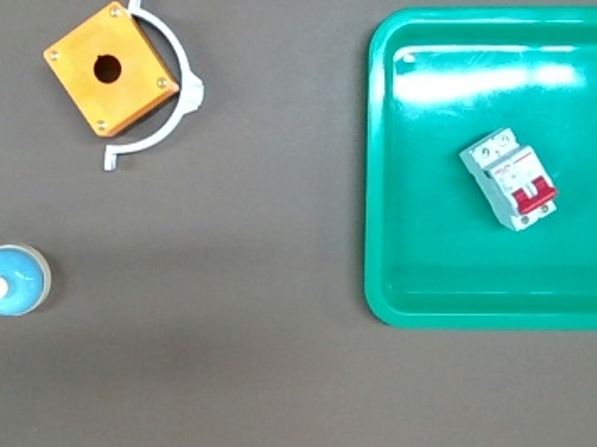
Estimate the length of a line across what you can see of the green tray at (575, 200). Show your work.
Actual span ≈ 26.0 cm
Opposite edges: (575, 9), (575, 328)
Span in pixels = 328 - 9 = 319 px
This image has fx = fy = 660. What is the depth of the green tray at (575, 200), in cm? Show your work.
Depth = focal length × actual span / span in pixels = 660 × 26.0 / 319 = 53.8 cm
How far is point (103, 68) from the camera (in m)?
0.503
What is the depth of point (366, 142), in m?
0.535
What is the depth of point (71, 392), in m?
0.601
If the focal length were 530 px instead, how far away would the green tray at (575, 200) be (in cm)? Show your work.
Depth = focal length × actual span / span in pixels = 530 × 26.0 / 319 = 43.2 cm
